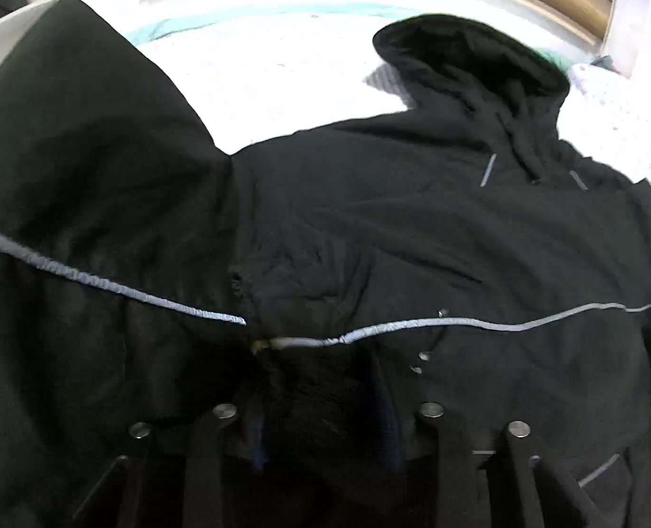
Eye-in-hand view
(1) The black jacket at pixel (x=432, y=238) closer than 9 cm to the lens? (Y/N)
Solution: N
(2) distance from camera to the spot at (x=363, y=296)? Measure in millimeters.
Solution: The depth is 155 mm.
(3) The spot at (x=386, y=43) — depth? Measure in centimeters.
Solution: 27 cm from the camera.
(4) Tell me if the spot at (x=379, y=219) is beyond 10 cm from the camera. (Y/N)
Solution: Y
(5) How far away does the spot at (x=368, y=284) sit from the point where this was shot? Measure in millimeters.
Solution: Somewhere near 158 mm.
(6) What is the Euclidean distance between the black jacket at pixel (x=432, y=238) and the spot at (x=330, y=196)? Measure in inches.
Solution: Just about 3 in.
